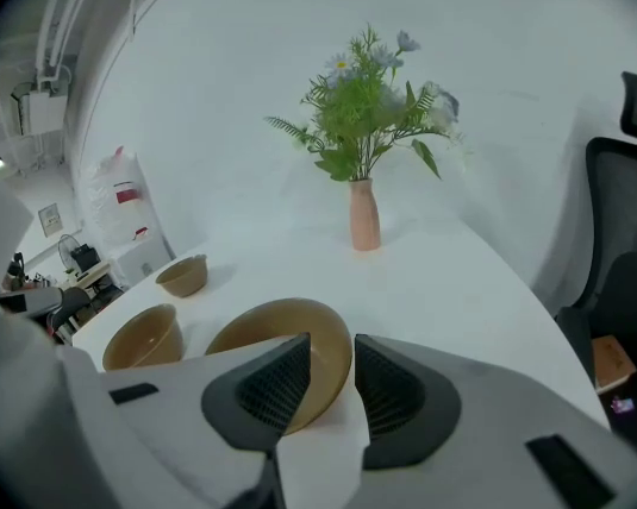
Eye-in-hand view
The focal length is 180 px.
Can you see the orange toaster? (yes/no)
no
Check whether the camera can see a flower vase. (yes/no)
yes
